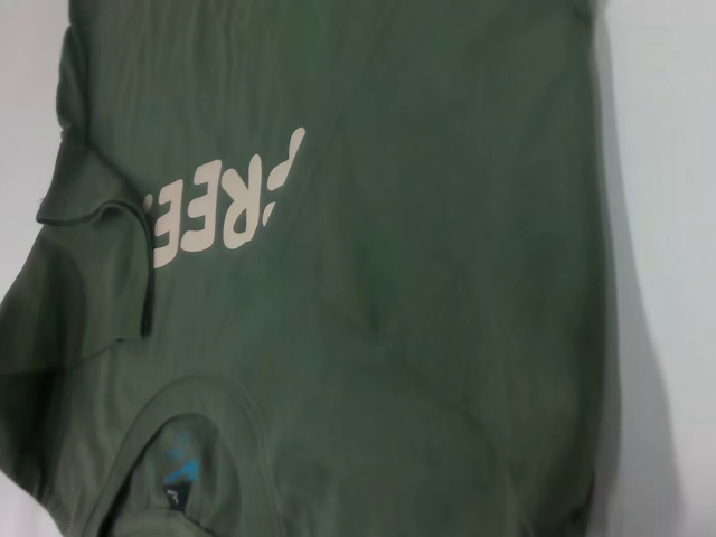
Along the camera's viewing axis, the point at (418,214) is 275 millimeters out.
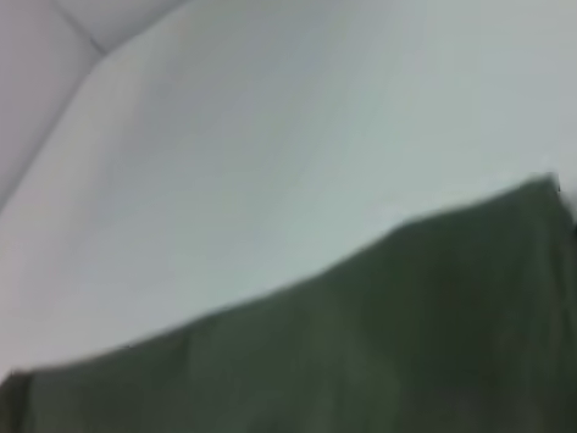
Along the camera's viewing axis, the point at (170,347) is 518 millimeters out.
